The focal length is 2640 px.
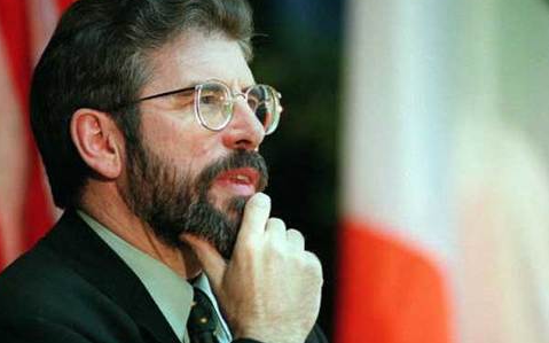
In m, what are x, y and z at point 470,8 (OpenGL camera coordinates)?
(0.58, 0.48, -7.84)

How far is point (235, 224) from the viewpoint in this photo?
4.95 metres

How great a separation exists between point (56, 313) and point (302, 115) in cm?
565

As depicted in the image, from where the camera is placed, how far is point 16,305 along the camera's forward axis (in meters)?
4.39

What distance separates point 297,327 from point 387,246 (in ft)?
9.77

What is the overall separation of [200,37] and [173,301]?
55 cm

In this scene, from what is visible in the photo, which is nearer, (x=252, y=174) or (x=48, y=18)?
(x=252, y=174)

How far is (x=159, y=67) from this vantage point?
200 inches

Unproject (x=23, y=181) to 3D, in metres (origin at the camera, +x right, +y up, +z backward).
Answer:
(-0.73, -0.03, -7.65)

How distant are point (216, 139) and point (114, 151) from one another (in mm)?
228

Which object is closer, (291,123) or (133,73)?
(133,73)

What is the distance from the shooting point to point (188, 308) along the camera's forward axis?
495 centimetres

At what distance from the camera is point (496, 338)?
753 centimetres

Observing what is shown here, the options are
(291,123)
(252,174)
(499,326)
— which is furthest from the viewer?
(291,123)

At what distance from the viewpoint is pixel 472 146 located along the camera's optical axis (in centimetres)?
765

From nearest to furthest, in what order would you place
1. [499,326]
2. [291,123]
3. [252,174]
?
[252,174]
[499,326]
[291,123]

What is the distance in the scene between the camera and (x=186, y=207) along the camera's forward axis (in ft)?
16.3

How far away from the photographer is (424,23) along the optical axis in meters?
7.77

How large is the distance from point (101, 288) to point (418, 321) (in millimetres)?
2886

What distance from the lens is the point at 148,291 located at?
15.8 feet

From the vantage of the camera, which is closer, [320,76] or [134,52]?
[134,52]

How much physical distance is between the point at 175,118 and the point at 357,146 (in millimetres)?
2677

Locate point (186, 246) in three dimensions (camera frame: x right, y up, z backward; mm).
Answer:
(-168, -142, -5034)
